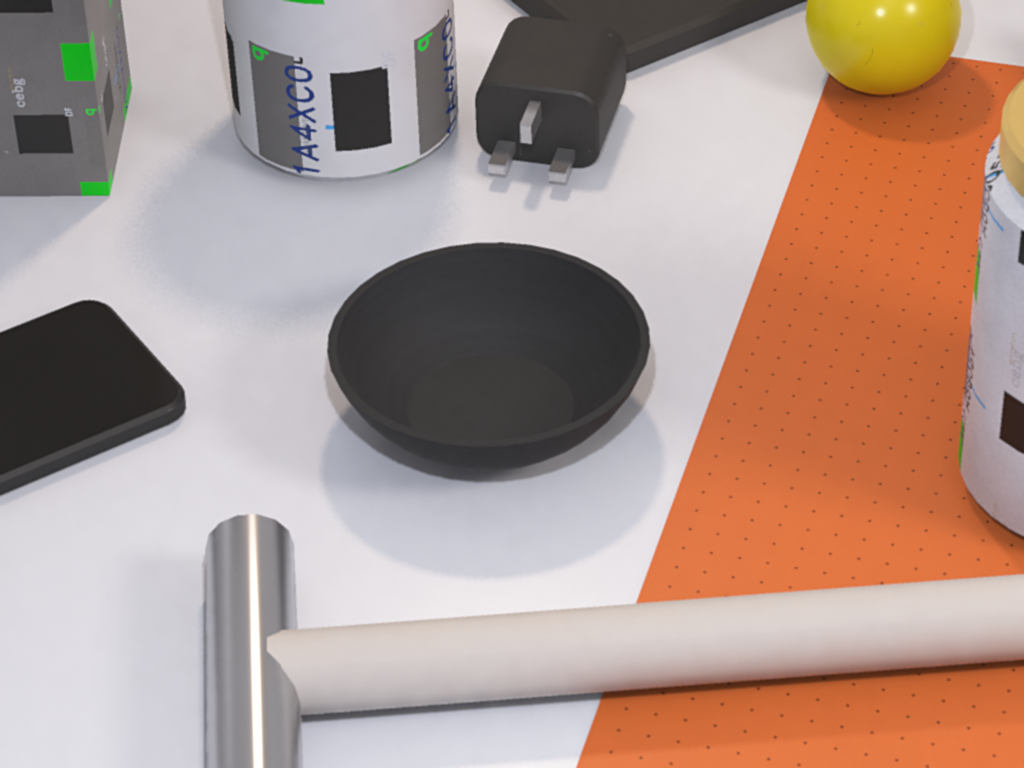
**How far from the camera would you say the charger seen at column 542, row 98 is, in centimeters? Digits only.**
107

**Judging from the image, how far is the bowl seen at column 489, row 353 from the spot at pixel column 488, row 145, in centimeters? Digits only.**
12

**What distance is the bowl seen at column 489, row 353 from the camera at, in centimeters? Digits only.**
100

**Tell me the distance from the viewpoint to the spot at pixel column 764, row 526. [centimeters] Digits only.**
94

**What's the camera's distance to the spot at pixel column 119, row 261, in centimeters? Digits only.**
105

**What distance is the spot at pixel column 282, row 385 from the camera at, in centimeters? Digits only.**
100

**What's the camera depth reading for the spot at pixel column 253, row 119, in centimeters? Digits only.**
108

